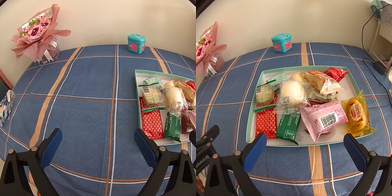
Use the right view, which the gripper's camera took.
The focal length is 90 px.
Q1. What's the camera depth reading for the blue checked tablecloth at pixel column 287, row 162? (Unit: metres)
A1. ~0.162 metres

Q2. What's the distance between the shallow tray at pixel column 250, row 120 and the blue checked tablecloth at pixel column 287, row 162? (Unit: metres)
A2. ~0.133 metres

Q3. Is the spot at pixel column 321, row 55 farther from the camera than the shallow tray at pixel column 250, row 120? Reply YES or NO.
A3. YES

